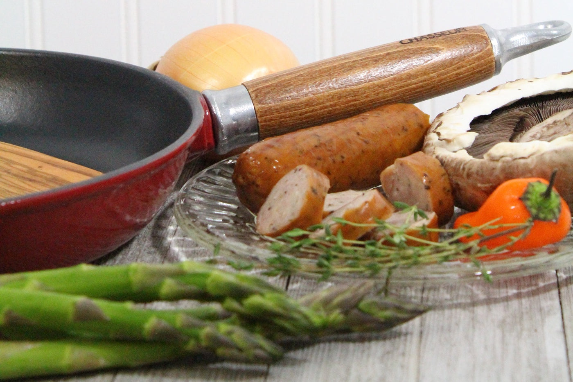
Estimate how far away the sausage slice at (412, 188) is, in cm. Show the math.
Edge pixels: (380, 175), (453, 210)
Real size ≈ 3.6 cm
Apparent size = √((453 − 380)² + (210 − 175)²) = 81 px
Focal length ≈ 1870 px
Depth = focal length × real size ÷ apparent size = 1870 × 3.6 ÷ 81 = 83.1 cm
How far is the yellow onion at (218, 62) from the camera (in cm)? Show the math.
Edge pixels: (161, 73), (275, 37)
Real size ≈ 6.2 cm
Apparent size = √((275 − 161)² + (73 − 37)²) = 120 px
Depth = focal length × real size ÷ apparent size = 1870 × 6.2 ÷ 120 = 96.6 cm
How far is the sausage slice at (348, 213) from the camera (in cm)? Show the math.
Edge pixels: (311, 237), (379, 192)
Real size ≈ 3.5 cm
Apparent size = √((379 − 311)² + (237 − 192)²) = 82 px
Depth = focal length × real size ÷ apparent size = 1870 × 3.5 ÷ 82 = 79.8 cm
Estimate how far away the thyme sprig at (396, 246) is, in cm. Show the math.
Edge pixels: (268, 246), (508, 246)
Real size ≈ 10.0 cm
Apparent size = 508 − 268 = 240 px
Depth = focal length × real size ÷ apparent size = 1870 × 10.0 ÷ 240 = 77.9 cm
